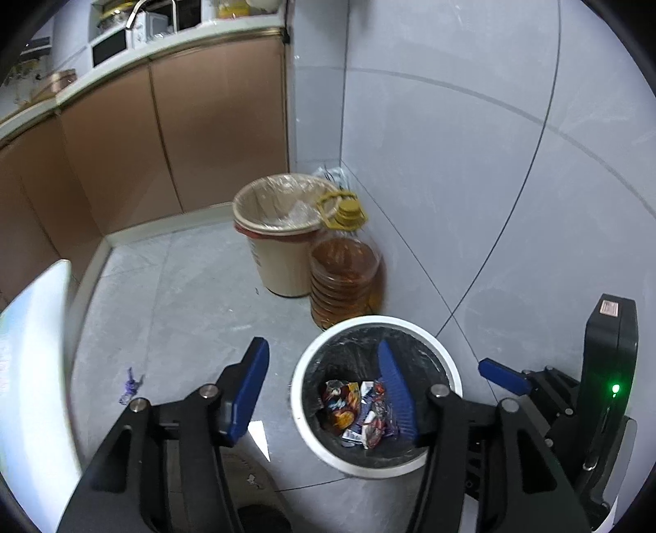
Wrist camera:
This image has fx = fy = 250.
Which is closer to the camera if you compare pixel [498, 162] and pixel [306, 440]? pixel [498, 162]
In this picture, how far from the camera is pixel [432, 155]? 323 millimeters
Does pixel [398, 326] or pixel [180, 341] sit farther from the camera? pixel [180, 341]
